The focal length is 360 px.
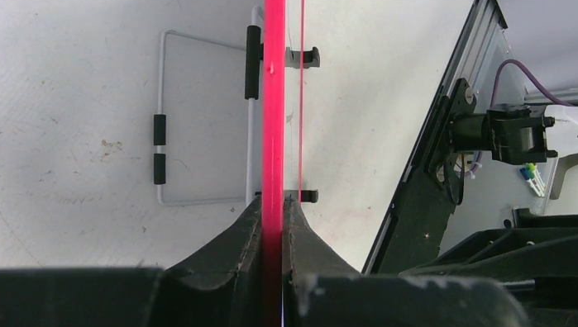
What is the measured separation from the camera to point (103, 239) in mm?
286

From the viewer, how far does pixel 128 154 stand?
0.30 metres

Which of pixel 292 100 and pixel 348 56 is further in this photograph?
pixel 348 56

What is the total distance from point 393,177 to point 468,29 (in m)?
0.35

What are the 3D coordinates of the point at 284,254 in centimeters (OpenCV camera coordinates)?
(-0.1, 2.3, 9.0)

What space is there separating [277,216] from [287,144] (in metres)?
0.29

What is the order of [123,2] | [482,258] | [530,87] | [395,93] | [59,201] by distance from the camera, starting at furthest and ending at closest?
[530,87]
[395,93]
[123,2]
[59,201]
[482,258]

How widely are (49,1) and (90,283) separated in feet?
0.99

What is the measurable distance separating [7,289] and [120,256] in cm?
29.3

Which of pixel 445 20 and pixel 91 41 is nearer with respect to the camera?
pixel 91 41

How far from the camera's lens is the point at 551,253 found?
185mm

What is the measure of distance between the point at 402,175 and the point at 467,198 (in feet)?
0.71

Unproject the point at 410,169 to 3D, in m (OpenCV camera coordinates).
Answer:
(0.187, 0.010, 0.551)

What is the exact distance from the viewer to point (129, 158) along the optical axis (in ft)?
0.97

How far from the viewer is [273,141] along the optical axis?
105mm

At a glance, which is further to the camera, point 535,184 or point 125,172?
point 535,184

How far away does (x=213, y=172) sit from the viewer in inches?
13.58

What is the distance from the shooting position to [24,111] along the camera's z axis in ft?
0.82

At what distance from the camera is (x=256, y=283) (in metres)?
0.09

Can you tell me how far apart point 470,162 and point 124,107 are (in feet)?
1.98

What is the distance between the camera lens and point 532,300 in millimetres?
189

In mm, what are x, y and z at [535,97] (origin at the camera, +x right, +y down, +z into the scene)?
(575, -153, 827)

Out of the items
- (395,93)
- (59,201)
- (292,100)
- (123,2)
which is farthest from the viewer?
(395,93)
